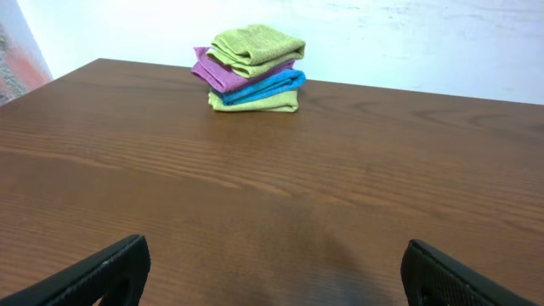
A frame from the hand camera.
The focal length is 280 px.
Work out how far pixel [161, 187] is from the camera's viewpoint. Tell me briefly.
From where the picture was taken, pixel [161, 187] is about 33.1 cm away.
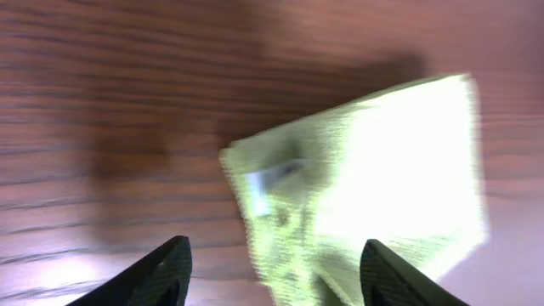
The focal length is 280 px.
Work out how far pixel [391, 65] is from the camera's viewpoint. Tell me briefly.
From where the picture was taken, pixel [391, 65] is about 19.4 cm away.
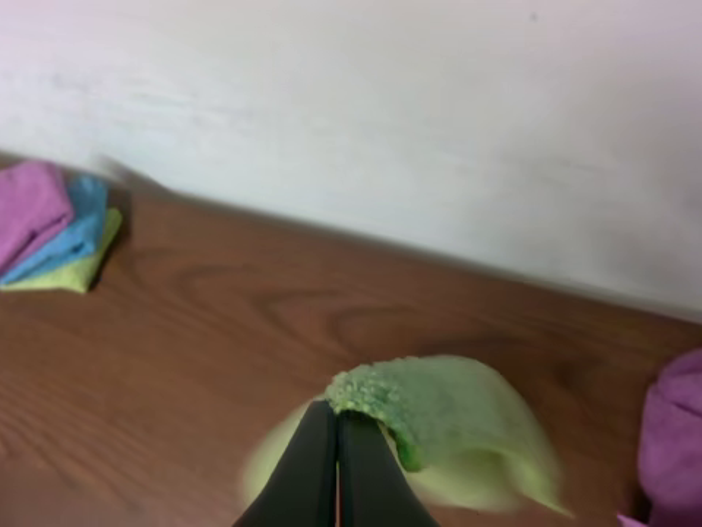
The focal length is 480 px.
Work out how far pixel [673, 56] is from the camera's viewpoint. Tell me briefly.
From where the picture was taken, pixel [673, 56] is about 31.2 cm away.
